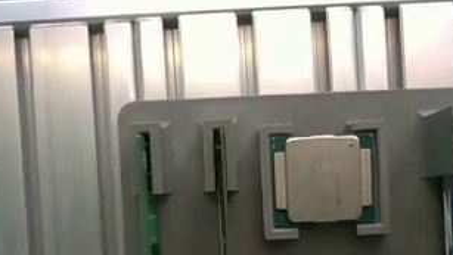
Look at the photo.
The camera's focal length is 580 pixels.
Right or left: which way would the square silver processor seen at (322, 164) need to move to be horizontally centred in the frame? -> Left.
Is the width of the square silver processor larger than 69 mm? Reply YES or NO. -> NO.
